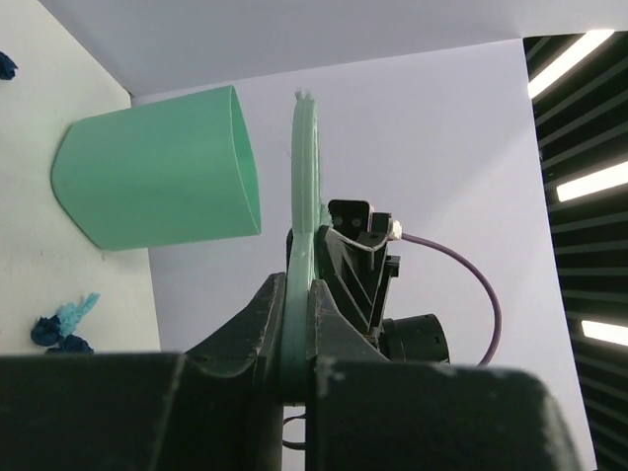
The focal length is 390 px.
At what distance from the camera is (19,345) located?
0.420m

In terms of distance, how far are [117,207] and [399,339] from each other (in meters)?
0.425

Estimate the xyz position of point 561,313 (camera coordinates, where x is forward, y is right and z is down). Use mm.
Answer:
(841, 541, 171)

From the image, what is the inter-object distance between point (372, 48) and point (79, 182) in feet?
2.149

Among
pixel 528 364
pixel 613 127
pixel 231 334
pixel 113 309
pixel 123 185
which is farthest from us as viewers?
pixel 613 127

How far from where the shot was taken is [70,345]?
19.06 inches

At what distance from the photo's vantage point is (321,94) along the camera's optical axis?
89.5 centimetres

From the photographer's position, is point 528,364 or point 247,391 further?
point 528,364

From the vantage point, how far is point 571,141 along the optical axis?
95.31 inches

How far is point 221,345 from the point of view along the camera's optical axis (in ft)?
0.258

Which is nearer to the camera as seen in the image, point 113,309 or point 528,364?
point 113,309

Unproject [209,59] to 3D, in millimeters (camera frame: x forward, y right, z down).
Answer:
(797, -214, -361)

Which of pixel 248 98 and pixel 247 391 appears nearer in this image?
pixel 247 391

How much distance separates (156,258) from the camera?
84.7cm

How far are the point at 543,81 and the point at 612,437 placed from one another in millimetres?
2287

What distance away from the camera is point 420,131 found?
88.1cm

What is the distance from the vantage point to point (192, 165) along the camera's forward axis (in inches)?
20.46

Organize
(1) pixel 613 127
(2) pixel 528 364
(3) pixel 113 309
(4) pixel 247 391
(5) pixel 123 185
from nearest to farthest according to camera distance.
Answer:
(4) pixel 247 391
(5) pixel 123 185
(3) pixel 113 309
(2) pixel 528 364
(1) pixel 613 127

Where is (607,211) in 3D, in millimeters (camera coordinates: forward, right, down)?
(2192, 1671, -134)

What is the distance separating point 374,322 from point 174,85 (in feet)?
2.602

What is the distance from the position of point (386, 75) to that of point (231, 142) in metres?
0.530

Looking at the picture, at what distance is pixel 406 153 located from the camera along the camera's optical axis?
87.6cm

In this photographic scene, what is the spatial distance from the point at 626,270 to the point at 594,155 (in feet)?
2.215
